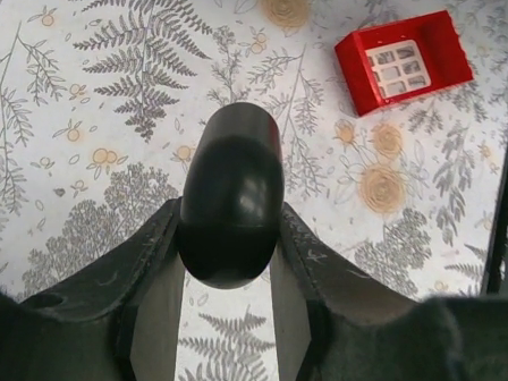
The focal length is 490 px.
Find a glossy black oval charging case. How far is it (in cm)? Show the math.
Location: (231, 193)
Endpoints: (183, 187), (282, 204)
Apparent size = sqrt((282 - 183)^2 + (204 - 187)^2) = 100 px
True size: about 2.3 cm
Depth = focal length * true size / apparent size = 490 * 2.3 / 100 = 11.3 cm
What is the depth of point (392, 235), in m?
0.392
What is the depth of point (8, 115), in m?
0.338
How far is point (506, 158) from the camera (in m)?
0.447
